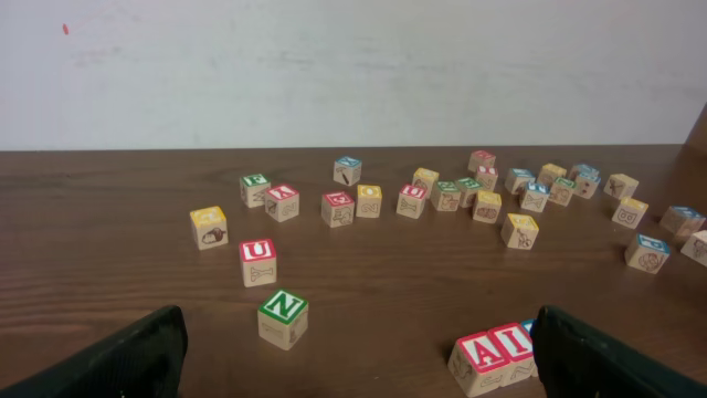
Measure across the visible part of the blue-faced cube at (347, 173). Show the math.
True size: about 4.1 cm
Edges: (347, 156), (347, 185)
Apparent size = 185 - 156 = 29 px
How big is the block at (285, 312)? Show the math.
True size: about 4.0 cm
Edges: (270, 343), (294, 295)
Apparent size = sqrt((294 - 270)^2 + (343 - 295)^2) = 54 px
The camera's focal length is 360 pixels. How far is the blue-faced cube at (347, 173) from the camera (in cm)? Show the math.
Depth = focal length * true size / apparent size = 360 * 4.1 / 29 = 50.9 cm
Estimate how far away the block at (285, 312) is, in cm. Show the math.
Depth = focal length * true size / apparent size = 360 * 4.0 / 54 = 26.7 cm
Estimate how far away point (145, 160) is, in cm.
52.7
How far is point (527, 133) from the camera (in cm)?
73.4
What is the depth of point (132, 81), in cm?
50.6
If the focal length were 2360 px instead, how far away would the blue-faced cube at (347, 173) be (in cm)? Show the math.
Depth = focal length * true size / apparent size = 2360 * 4.1 / 29 = 333.7 cm
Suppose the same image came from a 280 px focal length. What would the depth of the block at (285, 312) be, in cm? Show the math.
Depth = focal length * true size / apparent size = 280 * 4.0 / 54 = 20.7 cm
